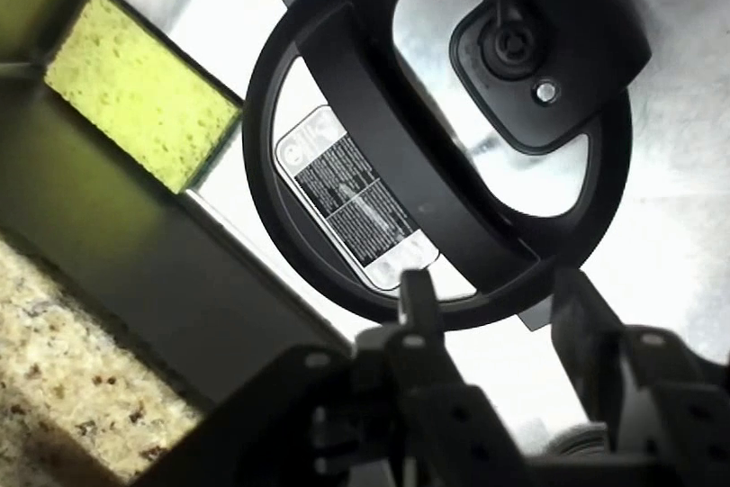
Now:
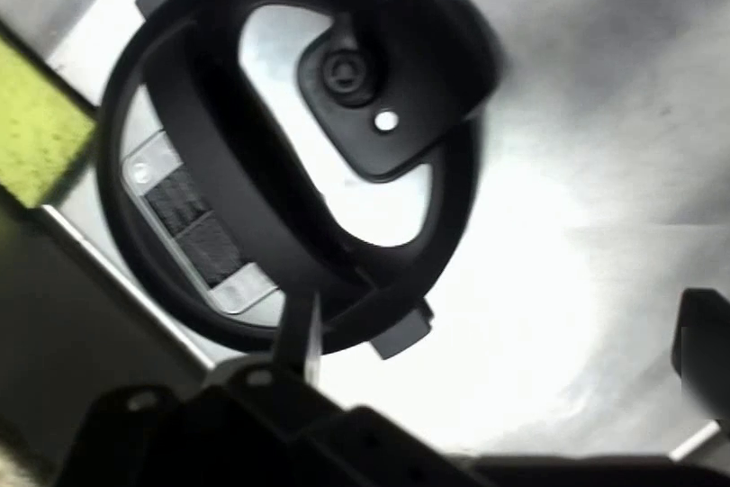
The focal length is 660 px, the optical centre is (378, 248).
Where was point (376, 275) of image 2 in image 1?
[538, 247]
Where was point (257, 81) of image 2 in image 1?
[410, 59]
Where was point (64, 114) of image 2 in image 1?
[207, 101]
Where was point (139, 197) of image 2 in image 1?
[291, 178]
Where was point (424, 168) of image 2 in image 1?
[583, 138]
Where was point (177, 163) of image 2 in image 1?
[329, 143]
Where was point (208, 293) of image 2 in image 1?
[362, 270]
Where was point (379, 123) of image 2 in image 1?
[540, 95]
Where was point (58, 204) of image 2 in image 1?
[198, 189]
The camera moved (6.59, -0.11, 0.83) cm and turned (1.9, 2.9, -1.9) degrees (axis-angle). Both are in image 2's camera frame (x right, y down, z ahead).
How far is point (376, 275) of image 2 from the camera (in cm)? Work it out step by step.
Match in image 1: (538, 247)
Lens distortion: small
Without the rotation = (538, 247) rotated by (-1.9, -2.9, 1.9) degrees = (503, 273)
Disparity in x = 503 - 376 = 127 px
Pixels from centre = 503 - 378 = 125 px
Depth = (focal length × move right - pixels from centre × move ahead) / disparity = (660 × 6.59 - 125 × 0.83) / 127 = (4349.4 - 103.75) / 127 = 4245.65 / 127 = 33.4 cm
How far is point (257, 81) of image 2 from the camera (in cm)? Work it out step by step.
Match in image 1: (410, 59)
Lens distortion: small
Without the rotation = (410, 59) rotated by (-1.9, -2.9, 1.9) degrees = (382, 83)
Disparity in x = 382 - 257 = 125 px
Pixels from centre = 382 - 378 = 4 px
Depth = (focal length × move right - pixels from centre × move ahead) / disparity = (660 × 6.59 - 4 × 0.83) / 125 = (4349.4 - 3.32) / 125 = 4346.08 / 125 = 34.8 cm
